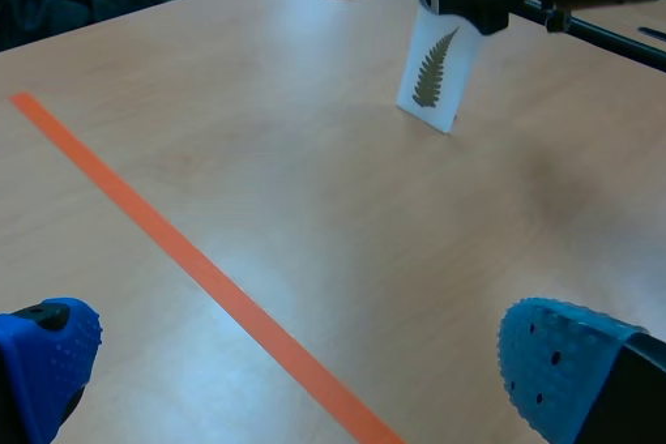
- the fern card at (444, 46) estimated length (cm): 9
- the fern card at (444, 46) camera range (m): 0.43
